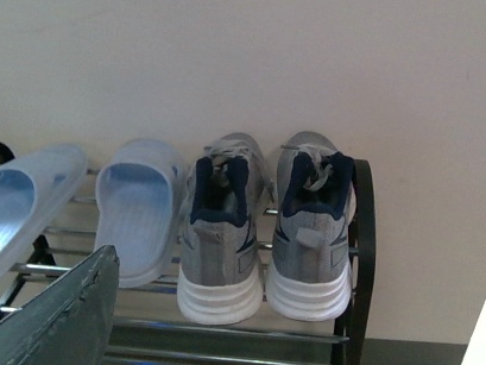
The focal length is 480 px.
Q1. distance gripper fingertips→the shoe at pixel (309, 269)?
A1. 33.0 cm

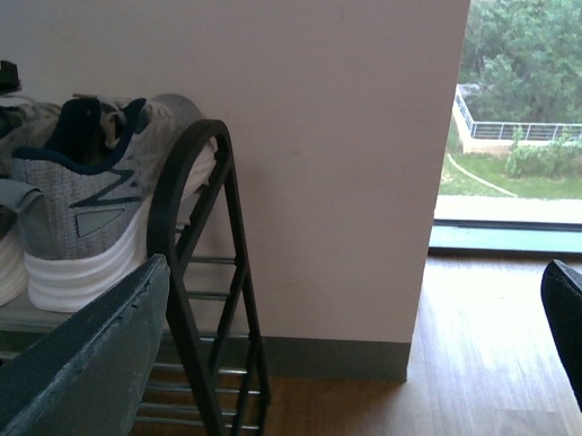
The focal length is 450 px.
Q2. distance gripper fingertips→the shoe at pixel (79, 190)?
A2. 25.0 cm

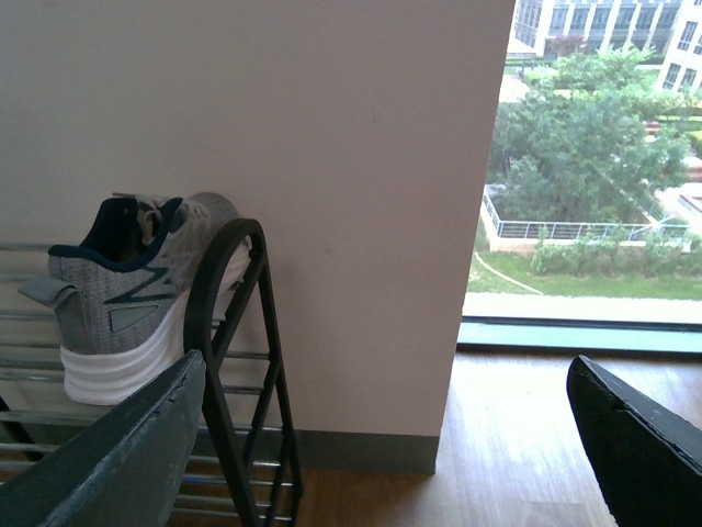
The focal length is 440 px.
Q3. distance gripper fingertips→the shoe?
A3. 25.8 cm

